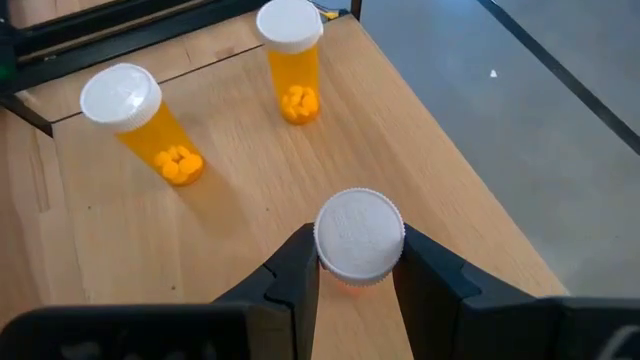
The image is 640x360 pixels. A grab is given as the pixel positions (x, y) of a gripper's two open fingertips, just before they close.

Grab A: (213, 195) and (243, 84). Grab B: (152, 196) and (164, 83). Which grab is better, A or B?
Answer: B

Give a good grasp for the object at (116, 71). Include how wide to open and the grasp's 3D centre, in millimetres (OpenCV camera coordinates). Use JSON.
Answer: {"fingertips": [[109, 171], [202, 102]], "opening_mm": 49, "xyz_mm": [-74, -20, 141]}

